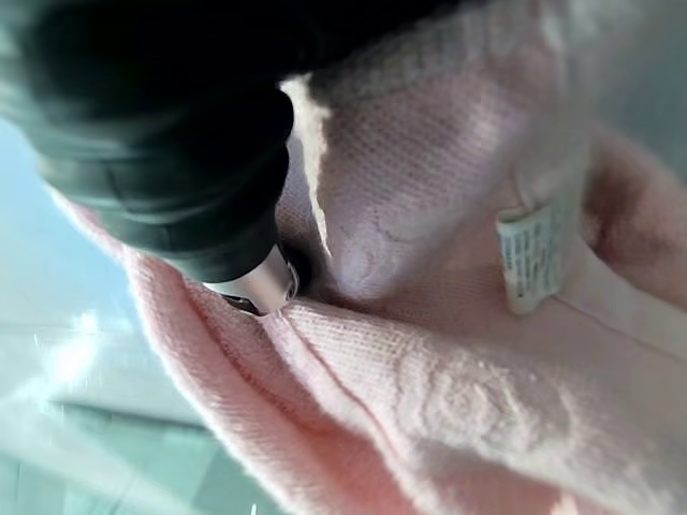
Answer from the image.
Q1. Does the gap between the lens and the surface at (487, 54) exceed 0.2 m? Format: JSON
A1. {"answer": false}

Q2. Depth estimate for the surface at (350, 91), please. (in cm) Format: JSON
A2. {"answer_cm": 8.4}

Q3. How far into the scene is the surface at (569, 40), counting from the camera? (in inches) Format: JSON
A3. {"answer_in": 4.6}

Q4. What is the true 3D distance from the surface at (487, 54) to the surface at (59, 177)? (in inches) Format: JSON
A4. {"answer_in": 4.5}

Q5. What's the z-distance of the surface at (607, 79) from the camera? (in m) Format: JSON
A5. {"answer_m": 0.136}

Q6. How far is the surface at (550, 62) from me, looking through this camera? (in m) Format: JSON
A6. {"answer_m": 0.110}

